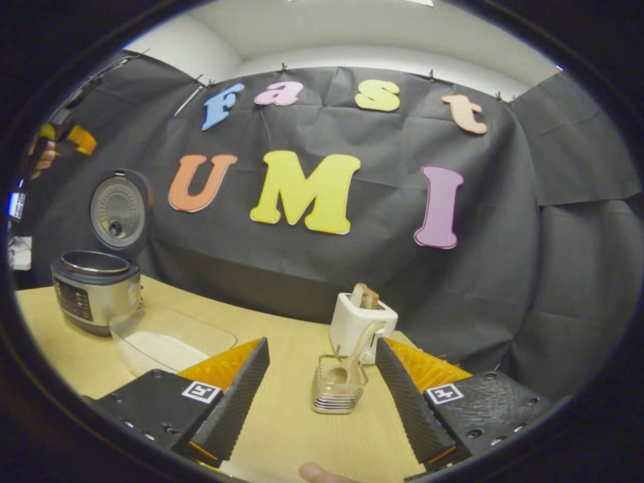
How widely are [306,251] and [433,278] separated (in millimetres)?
430

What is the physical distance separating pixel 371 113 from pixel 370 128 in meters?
0.100

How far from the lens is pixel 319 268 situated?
705 millimetres

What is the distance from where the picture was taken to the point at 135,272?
37.1cm

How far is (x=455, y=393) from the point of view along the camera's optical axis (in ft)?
0.175

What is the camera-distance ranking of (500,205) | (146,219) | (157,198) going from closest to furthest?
(146,219) → (500,205) → (157,198)

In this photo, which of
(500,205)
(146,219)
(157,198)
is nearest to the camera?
(146,219)

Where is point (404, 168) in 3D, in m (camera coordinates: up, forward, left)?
(0.292, 0.694, -0.284)

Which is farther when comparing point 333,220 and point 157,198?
point 157,198

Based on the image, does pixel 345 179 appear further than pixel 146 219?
Yes

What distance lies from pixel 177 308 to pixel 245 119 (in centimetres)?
94.3

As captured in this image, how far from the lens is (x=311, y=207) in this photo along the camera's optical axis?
734 mm

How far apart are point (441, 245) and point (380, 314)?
35.6 cm

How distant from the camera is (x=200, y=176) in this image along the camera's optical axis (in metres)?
0.813

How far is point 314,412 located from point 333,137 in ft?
3.031

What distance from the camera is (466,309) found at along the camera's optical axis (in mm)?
606

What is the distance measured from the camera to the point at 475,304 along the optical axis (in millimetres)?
596

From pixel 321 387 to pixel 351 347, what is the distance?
7.79 inches

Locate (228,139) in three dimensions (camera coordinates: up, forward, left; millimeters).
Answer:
(537, 840, 415)

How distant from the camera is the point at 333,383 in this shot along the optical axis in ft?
0.865

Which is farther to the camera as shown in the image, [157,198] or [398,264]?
[157,198]

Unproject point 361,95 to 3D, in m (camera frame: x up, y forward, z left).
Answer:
(0.748, 0.777, -0.174)

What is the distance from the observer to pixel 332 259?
70.0cm
